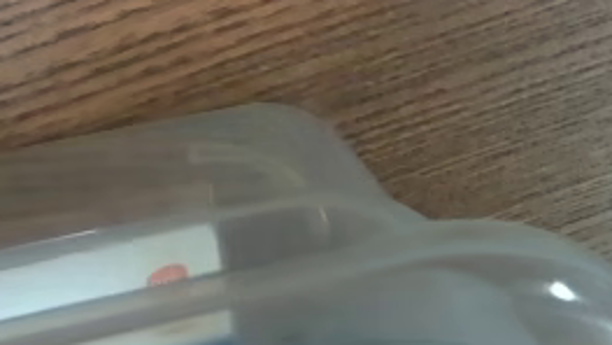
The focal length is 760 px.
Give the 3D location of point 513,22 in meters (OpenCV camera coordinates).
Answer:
(0.041, -0.030, 0.146)

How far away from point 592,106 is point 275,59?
0.216 ft

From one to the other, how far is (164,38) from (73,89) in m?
0.019

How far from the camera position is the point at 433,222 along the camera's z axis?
148 millimetres

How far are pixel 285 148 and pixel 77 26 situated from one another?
0.044m

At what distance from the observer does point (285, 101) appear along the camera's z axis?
146mm

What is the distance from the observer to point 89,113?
0.468 ft

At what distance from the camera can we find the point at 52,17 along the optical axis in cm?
13.7

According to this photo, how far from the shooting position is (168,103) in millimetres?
144

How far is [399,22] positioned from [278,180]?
1.50 inches

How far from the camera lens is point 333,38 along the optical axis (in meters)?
0.143

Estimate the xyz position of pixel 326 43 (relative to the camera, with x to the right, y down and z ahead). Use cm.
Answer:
(0.4, -2.5, 14.3)

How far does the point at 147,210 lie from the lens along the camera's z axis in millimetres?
138

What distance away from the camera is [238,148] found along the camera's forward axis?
5.61 inches

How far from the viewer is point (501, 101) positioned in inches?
5.91

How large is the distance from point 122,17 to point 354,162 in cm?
5.2

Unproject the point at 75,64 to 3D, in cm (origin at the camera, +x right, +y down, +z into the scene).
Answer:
(-4.2, -2.0, 14.0)

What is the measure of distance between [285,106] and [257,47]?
0.041ft
